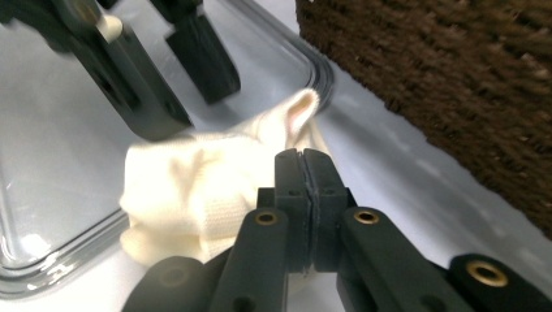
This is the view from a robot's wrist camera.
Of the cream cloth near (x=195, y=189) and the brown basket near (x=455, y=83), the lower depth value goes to the cream cloth.
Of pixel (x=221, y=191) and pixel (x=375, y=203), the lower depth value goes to pixel (x=221, y=191).
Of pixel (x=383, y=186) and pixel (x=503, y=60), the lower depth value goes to pixel (x=503, y=60).
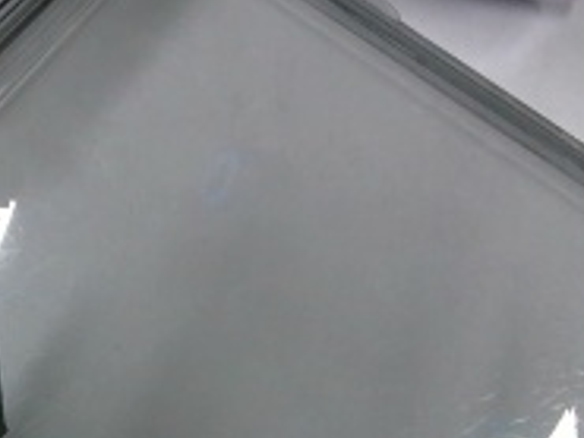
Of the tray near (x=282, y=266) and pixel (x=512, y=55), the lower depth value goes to the tray near (x=282, y=266).
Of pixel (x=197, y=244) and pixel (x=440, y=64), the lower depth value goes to pixel (x=197, y=244).
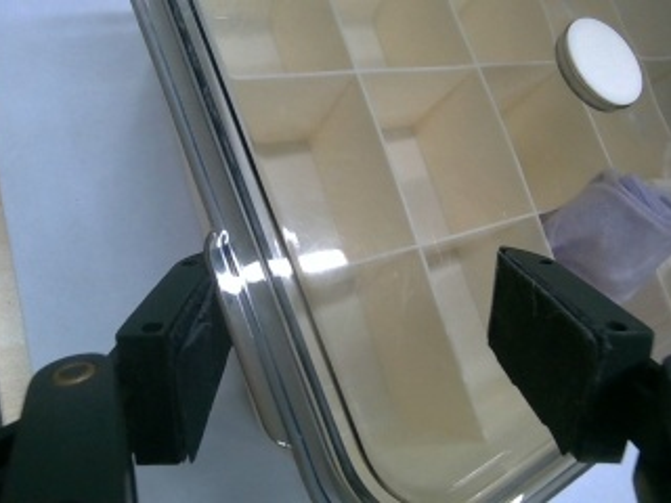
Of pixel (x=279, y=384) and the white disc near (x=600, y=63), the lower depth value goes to pixel (x=279, y=384).
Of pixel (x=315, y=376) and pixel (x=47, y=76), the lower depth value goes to pixel (x=315, y=376).
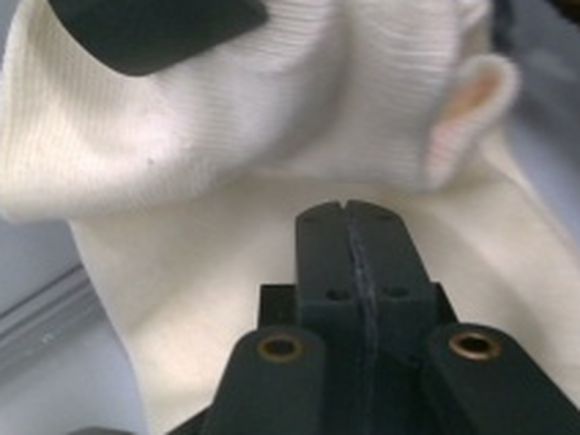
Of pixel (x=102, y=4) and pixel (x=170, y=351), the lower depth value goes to pixel (x=102, y=4).
